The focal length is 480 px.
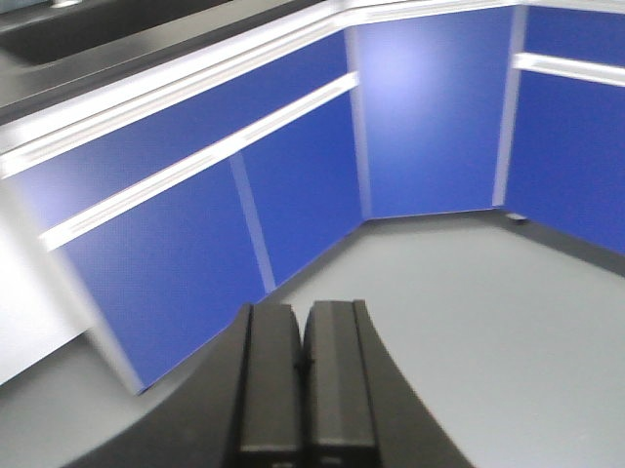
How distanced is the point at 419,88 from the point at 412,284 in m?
0.505

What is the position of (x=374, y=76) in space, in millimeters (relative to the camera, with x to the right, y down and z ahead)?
(174, -333, 1164)

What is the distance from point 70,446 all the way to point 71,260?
1.520 feet

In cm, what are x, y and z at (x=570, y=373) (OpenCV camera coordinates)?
(56.3, 33.7, 101.4)

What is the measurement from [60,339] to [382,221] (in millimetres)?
960

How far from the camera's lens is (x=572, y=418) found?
940 millimetres

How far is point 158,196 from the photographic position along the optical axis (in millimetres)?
907

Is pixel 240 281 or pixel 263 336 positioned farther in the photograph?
pixel 240 281

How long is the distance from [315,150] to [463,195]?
470mm

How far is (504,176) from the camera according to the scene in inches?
51.32

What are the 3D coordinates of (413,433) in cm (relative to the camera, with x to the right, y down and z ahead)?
(1.7, 3.4, 7.6)

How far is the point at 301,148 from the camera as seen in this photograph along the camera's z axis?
1.130 metres

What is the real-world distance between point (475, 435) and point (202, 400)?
1.015m

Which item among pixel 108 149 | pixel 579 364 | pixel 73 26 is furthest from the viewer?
pixel 73 26

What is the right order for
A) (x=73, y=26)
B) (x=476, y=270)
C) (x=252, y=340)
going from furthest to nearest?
(x=476, y=270), (x=73, y=26), (x=252, y=340)

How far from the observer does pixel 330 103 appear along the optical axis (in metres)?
1.151

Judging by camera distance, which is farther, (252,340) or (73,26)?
(73,26)

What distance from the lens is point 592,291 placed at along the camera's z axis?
3.852 ft

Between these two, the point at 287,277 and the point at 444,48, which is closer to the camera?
the point at 444,48

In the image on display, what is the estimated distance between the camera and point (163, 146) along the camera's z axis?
0.880m

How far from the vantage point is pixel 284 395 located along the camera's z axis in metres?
0.087

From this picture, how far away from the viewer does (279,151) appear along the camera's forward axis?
3.568 feet

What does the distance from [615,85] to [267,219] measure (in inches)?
31.40
